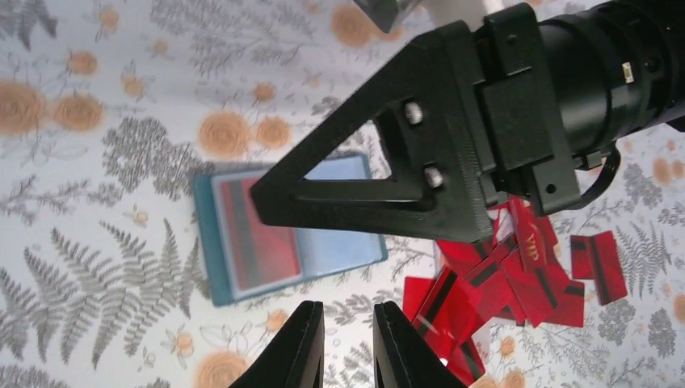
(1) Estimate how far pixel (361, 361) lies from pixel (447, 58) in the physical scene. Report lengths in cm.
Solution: Just about 28.5cm.
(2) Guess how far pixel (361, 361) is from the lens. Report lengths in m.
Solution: Looks like 0.314m.
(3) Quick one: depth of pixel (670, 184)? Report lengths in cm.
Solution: The depth is 51.2cm.
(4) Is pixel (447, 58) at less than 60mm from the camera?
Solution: no
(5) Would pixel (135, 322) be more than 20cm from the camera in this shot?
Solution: yes
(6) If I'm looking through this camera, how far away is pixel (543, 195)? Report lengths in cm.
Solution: The depth is 10.5cm.
